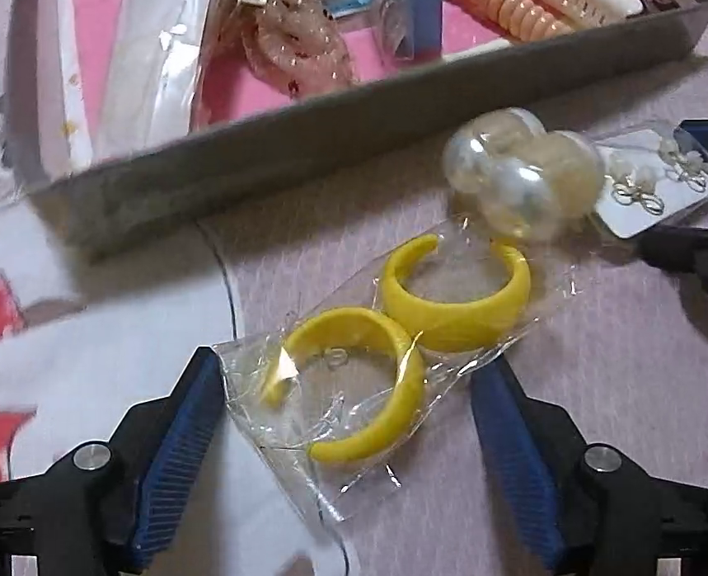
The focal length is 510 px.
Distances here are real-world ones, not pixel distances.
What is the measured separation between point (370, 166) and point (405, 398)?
3.20 inches

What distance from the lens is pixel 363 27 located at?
0.186 m

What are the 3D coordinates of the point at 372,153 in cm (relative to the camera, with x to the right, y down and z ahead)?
(0.6, -4.1, 15.3)

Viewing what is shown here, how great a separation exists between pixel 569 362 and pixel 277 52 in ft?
0.448

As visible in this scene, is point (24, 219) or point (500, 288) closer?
point (500, 288)

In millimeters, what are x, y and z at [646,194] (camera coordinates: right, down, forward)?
(94, -28, 141)

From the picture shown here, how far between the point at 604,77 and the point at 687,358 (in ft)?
0.389

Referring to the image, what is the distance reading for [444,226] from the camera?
14.1cm

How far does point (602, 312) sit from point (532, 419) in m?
0.061

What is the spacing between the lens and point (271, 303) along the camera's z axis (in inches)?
5.31

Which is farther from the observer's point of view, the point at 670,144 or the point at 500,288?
the point at 670,144

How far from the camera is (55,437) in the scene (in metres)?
0.112

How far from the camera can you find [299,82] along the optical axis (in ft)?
0.536

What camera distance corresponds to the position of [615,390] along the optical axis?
124 millimetres

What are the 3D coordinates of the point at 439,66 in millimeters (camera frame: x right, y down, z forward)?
(24, -61, 130)

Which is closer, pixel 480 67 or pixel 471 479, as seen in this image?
pixel 471 479

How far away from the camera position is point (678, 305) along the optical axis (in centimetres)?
13.5

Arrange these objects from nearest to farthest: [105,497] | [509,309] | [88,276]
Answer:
[105,497], [509,309], [88,276]

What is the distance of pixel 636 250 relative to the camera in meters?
0.142

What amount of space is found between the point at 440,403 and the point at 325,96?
0.083 metres

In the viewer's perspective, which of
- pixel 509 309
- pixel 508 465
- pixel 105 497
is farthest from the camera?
pixel 509 309

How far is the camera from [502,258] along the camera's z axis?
0.127 metres

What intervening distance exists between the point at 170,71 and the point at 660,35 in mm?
196
